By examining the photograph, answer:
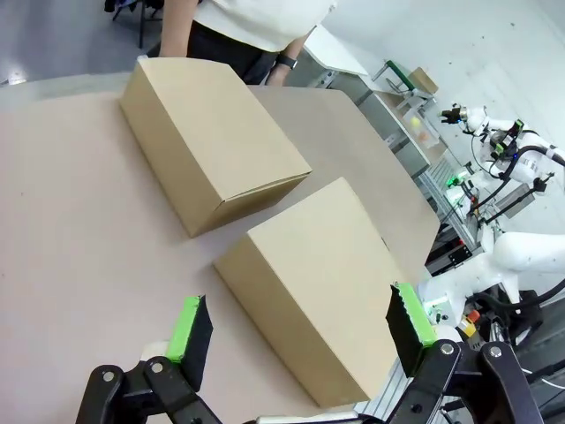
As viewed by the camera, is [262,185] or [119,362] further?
[262,185]

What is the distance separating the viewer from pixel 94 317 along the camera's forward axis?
0.890 feet

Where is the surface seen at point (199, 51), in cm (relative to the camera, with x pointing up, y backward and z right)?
(39.9, -68.8, -20.0)

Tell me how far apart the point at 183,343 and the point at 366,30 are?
11.267ft

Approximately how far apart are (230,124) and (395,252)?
491 millimetres

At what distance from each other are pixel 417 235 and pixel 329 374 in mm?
603

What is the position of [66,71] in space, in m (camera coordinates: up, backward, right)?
(0.763, -1.293, -1.139)

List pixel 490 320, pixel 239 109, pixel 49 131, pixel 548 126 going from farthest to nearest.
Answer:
pixel 548 126, pixel 490 320, pixel 239 109, pixel 49 131

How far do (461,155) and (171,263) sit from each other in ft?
10.177

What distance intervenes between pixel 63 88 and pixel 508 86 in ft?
11.593

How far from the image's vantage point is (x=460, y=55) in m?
2.590

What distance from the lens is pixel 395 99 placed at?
2027 millimetres

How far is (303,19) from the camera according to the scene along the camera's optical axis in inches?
26.54

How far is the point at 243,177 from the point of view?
374 millimetres

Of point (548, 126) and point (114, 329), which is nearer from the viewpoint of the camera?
point (114, 329)

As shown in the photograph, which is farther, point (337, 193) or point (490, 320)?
point (490, 320)

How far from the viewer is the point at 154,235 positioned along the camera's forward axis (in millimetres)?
363

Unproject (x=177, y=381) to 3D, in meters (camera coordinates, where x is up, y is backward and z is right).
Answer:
(-0.049, -0.083, -0.031)

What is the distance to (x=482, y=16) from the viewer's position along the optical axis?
7.514ft

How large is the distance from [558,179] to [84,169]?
3.656 m

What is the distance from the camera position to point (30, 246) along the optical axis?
257 mm

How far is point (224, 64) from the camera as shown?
48.0 cm

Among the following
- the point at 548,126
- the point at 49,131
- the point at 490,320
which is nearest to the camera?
the point at 49,131
